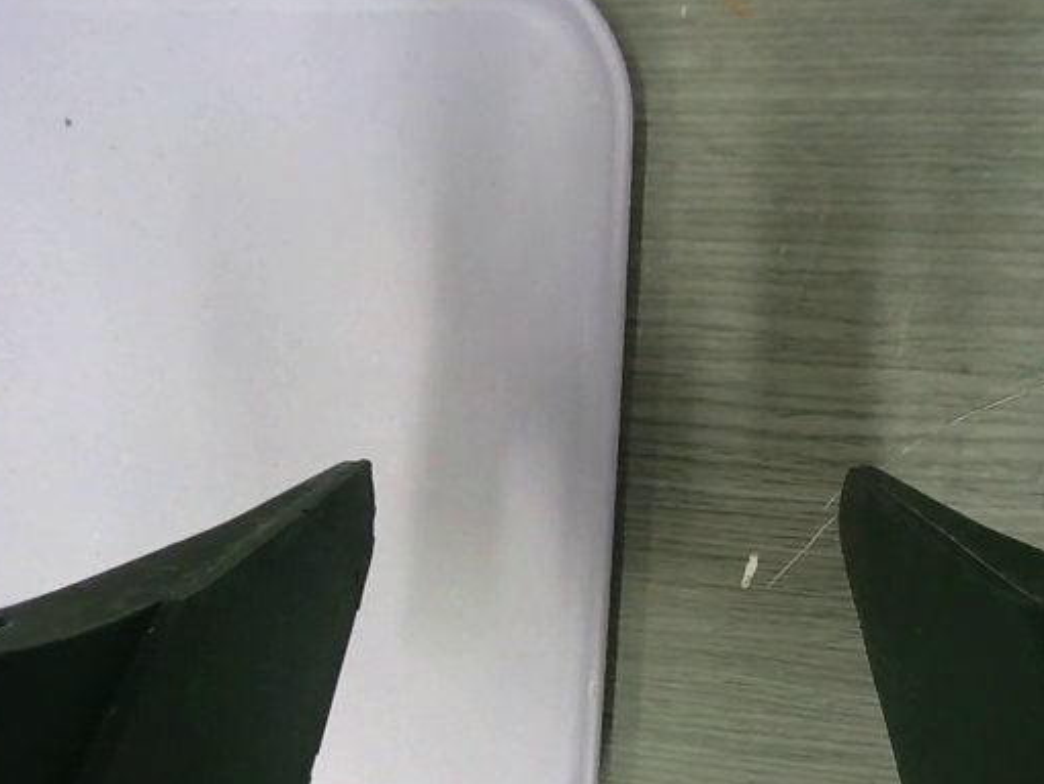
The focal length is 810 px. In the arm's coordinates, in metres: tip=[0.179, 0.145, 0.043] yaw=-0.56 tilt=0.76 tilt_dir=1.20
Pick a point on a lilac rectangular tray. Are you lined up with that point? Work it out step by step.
Lilac rectangular tray: pixel (301, 189)
Where the gripper would land if it went straight down: (632, 447)
Offset right in the picture ~ -0.076 m
Offset up in the picture ~ 0.057 m
Picture right, in the arm's axes = (cos(yaw), sin(yaw)) = (cos(-0.56), sin(-0.56)) = (0.847, -0.531)
Picture up, in the arm's axes = (-sin(yaw), cos(yaw)) = (0.531, 0.847)
Move = offset right * picture right + offset up * picture up = -0.076 * (0.847, -0.531) + 0.057 * (0.531, 0.847) = (-0.034, 0.089) m
Target = tip + move = (0.179, 0.145) + (-0.034, 0.089) = (0.145, 0.234) m
Length of the move = sqrt((-0.034)**2 + 0.089**2) = 0.095 m
Lined up (within 0.02 m)? 0.095 >= 0.02, so no
